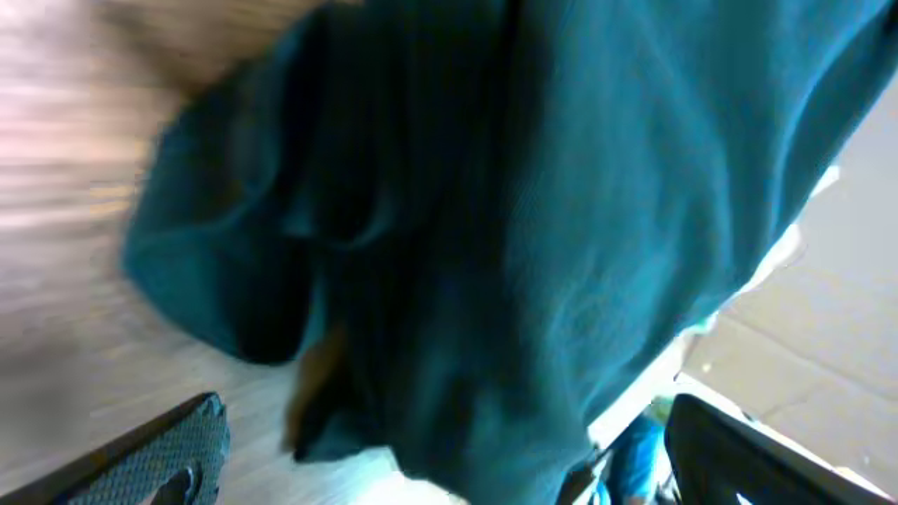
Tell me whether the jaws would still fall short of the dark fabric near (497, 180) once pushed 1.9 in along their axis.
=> nope
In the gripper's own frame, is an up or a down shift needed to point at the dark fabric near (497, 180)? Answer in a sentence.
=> To aim directly at the dark fabric near (497, 180), the end effector must shift, in its own frame, up.
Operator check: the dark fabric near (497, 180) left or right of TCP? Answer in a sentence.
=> To line up with the dark fabric near (497, 180), the gripper must shift right.
